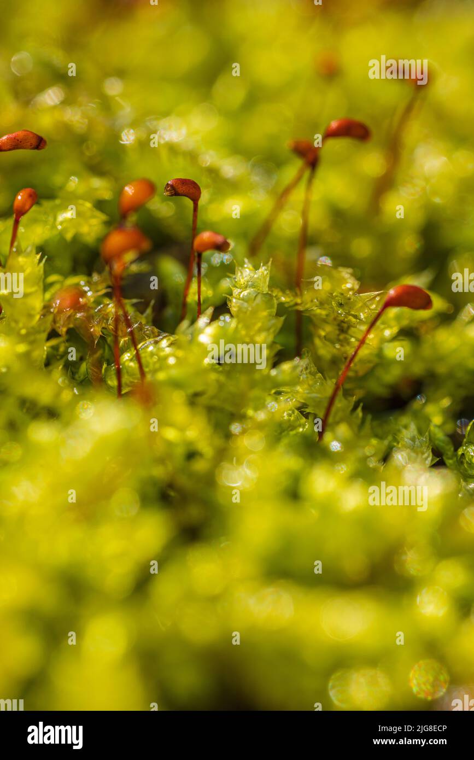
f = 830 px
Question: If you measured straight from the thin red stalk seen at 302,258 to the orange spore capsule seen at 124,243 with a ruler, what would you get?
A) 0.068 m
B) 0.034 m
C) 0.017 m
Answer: C) 0.017 m

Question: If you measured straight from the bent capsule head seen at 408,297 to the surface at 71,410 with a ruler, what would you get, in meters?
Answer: 0.016 m

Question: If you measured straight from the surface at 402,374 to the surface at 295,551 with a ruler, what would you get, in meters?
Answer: 0.015 m

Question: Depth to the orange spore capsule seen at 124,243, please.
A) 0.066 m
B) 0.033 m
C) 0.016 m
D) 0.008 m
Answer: B) 0.033 m

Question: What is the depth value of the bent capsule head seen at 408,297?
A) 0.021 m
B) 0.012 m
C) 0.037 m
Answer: C) 0.037 m

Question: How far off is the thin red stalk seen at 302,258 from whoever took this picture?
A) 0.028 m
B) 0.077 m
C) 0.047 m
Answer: C) 0.047 m

